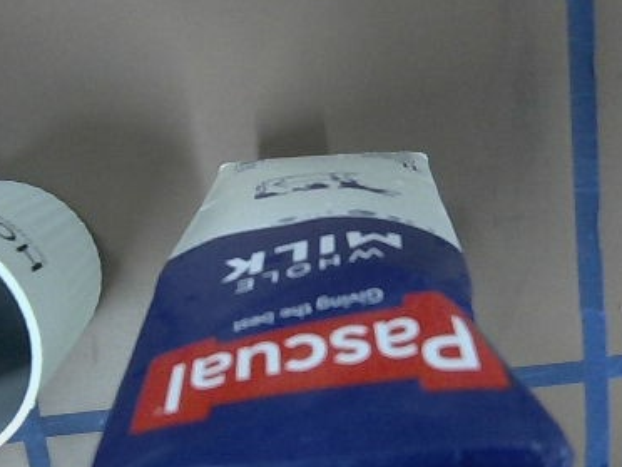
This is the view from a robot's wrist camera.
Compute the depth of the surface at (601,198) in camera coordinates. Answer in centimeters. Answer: 31.6
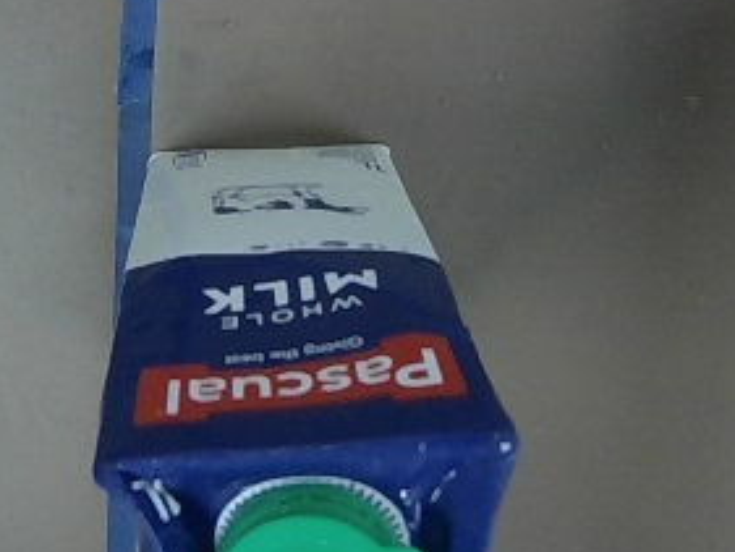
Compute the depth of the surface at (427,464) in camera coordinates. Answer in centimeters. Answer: 20.5
